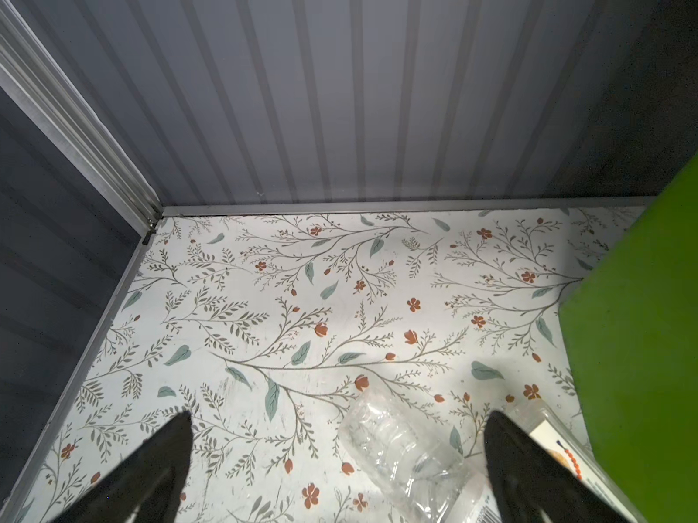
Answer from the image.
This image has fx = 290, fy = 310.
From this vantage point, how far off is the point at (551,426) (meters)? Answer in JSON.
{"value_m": 0.237}

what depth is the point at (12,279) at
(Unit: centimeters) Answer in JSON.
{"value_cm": 32.3}

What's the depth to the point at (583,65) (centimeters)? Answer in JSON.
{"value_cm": 32.4}

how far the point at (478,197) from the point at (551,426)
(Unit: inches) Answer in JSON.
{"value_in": 12.9}

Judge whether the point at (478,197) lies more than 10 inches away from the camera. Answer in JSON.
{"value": true}

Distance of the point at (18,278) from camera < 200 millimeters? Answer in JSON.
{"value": false}

